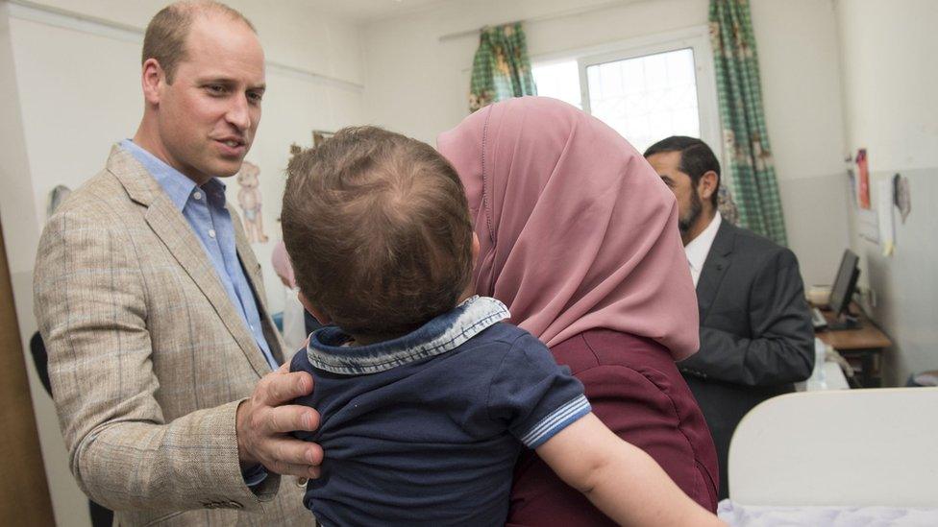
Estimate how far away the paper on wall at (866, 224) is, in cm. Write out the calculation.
Endpoints: (870, 209), (873, 243)
Real size ≈ 21.5 cm
Size in the image = √((873 - 870)² + (243 - 209)²) = 34 px
Focal length ≈ 660 px
Distance = focal length · real size / size in the image = 660 · 21.5 / 34 = 417.4 cm
